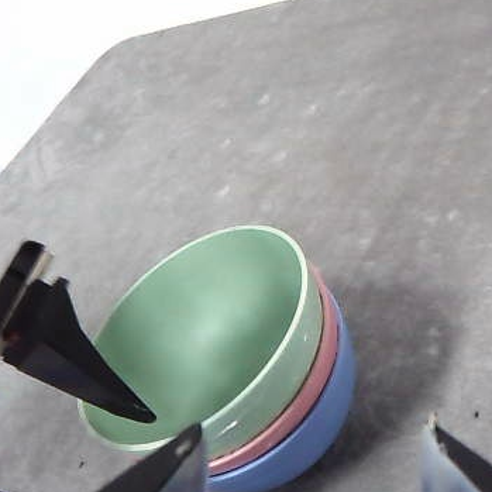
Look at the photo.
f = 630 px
[request] What is the remaining forward travel for the fingers to reach the green bowl @ column 212, row 326?
[reply] 0.27 meters
[request] For the next grasp on the green bowl @ column 212, row 326, shift left or shift right?
[reply] left
